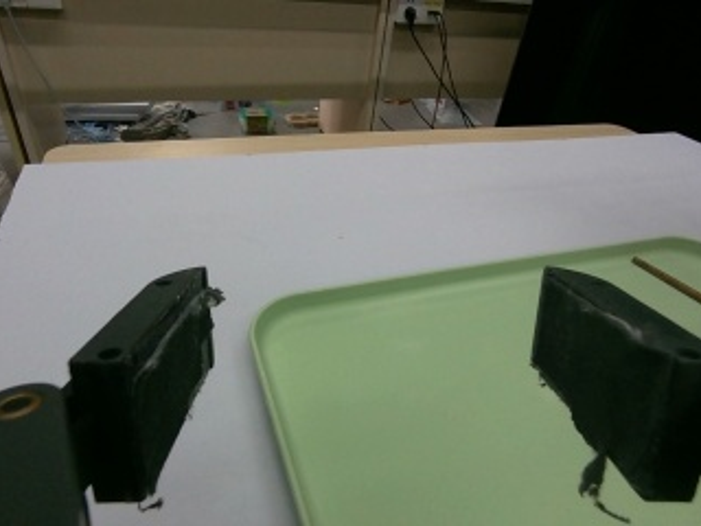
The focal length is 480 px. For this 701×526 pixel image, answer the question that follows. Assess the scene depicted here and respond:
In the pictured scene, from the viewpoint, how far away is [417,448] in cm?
22.8

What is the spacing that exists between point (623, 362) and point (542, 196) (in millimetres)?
420

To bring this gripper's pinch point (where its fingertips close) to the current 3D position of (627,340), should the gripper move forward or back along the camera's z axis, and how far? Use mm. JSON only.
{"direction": "back", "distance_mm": 39}

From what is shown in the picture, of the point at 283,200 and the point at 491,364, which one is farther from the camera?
the point at 283,200

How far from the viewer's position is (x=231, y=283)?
0.318 m

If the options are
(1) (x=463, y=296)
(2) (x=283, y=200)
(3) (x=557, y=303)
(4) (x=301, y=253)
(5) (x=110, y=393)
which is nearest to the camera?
(5) (x=110, y=393)

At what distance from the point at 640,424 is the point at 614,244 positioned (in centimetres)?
34.7

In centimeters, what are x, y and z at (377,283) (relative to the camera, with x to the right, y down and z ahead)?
(1.8, 1.4, 31.3)

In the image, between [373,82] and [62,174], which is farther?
[373,82]

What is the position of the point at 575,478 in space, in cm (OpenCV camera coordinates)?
(10.4, 10.0, 22.3)

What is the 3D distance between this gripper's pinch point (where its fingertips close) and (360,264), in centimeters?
23.4

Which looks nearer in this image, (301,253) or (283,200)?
(301,253)

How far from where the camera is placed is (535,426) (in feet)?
0.801

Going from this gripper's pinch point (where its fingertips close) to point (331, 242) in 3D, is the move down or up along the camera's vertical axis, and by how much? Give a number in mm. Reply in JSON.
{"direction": "up", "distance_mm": 24}

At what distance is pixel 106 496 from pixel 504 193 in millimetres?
443

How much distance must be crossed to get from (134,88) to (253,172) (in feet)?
4.690

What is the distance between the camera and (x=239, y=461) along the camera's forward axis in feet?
0.709

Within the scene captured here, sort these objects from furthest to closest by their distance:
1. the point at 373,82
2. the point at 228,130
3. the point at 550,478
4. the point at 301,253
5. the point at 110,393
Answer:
the point at 228,130
the point at 373,82
the point at 301,253
the point at 550,478
the point at 110,393

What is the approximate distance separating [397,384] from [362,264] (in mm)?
112

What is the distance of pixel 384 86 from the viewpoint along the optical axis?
182.2cm

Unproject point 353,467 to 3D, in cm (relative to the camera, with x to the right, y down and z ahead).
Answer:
(0.1, 9.4, 21.7)

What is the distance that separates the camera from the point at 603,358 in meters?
0.081

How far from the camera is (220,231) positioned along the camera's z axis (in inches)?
14.48

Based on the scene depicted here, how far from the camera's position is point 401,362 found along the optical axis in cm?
27.2

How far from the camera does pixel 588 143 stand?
1.948 ft

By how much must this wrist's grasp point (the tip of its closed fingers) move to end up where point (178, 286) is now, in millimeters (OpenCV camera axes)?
(-39, -3, -24)

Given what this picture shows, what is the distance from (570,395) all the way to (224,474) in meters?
0.170
